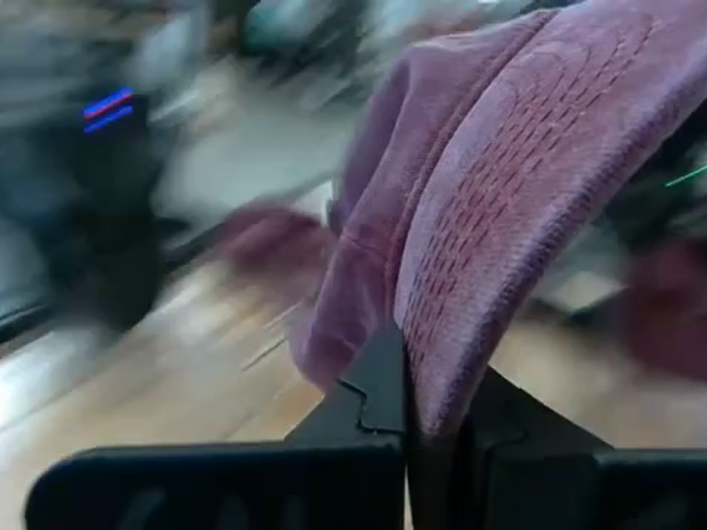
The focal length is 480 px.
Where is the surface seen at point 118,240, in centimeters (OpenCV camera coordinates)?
(-23.4, -2.4, 49.0)

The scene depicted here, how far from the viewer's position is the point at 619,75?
75mm

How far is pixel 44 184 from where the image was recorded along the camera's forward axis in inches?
18.06

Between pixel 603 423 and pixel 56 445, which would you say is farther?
pixel 603 423

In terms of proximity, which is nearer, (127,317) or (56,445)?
(56,445)

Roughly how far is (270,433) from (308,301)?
18.6 cm

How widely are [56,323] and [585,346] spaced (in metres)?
0.627

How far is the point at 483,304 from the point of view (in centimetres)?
7.2

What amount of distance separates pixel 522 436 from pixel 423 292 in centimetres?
3.7

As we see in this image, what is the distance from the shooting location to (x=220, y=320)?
55.1cm

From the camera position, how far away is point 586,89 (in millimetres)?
79

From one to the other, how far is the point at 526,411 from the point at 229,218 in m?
0.623

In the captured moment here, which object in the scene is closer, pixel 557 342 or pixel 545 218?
pixel 545 218

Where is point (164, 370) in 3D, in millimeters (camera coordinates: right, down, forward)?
(-181, 101, 467)

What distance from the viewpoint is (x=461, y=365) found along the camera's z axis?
7.3 centimetres

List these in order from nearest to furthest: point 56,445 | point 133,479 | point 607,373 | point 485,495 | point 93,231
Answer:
point 133,479 → point 485,495 → point 56,445 → point 93,231 → point 607,373

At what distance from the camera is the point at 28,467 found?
1.173 ft

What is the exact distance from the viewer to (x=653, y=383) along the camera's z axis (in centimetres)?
56.1

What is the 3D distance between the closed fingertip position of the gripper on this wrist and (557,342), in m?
0.579

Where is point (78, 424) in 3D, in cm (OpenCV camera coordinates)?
(-22.2, 13.0, 39.6)

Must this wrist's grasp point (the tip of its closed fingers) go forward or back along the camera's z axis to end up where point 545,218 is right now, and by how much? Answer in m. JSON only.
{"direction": "back", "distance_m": 0.039}

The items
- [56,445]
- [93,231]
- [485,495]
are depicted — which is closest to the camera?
[485,495]

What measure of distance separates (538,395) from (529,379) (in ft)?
0.091

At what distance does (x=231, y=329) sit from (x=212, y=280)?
0.109 m

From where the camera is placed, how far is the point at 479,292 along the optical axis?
75 mm

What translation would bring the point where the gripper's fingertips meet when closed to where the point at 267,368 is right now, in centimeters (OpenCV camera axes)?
(-10.4, 8.6, 38.3)

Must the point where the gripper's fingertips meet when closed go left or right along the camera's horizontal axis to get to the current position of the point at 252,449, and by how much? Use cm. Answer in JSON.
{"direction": "left", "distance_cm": 2.4}
